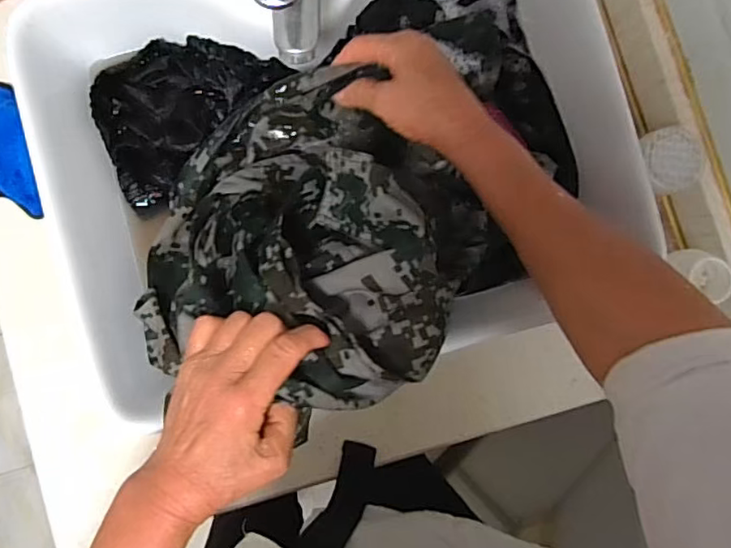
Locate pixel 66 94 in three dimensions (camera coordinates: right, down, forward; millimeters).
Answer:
(-248, -149, 459)

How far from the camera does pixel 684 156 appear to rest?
55.4 centimetres

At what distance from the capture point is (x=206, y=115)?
1.652 feet

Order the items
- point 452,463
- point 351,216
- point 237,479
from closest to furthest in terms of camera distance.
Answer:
point 237,479, point 351,216, point 452,463

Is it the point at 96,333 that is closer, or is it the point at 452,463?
the point at 96,333

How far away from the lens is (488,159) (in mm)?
410

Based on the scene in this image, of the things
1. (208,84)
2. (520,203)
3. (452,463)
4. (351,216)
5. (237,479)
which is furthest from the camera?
(452,463)

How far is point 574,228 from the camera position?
390mm

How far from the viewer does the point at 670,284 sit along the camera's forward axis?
14.64 inches

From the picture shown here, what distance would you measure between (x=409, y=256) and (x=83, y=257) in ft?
0.844

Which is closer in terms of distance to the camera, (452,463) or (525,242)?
(525,242)

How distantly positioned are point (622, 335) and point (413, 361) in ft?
0.450

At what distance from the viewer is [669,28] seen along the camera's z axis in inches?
22.62

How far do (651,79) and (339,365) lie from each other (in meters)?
0.437

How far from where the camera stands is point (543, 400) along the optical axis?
2.003 ft

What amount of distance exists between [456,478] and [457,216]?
81.6 cm

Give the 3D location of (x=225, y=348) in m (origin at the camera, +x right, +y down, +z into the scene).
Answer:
(-0.093, 0.049, 0.380)

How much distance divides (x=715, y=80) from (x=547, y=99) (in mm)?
150

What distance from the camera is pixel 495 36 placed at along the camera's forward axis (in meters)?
0.533

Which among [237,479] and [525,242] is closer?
[237,479]

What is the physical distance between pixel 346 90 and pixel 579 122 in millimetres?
214

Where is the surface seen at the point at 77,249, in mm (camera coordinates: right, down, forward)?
(-232, -20, 449)

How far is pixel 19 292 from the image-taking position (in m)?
0.572
